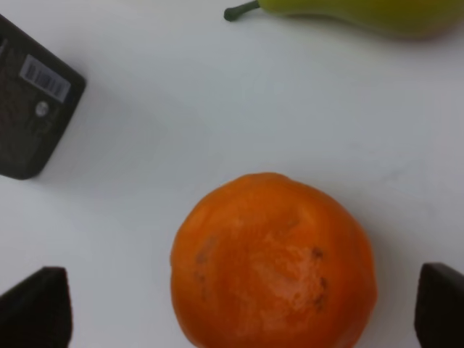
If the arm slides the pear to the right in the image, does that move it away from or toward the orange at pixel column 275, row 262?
Away from.
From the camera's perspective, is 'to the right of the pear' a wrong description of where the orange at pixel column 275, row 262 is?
Yes.
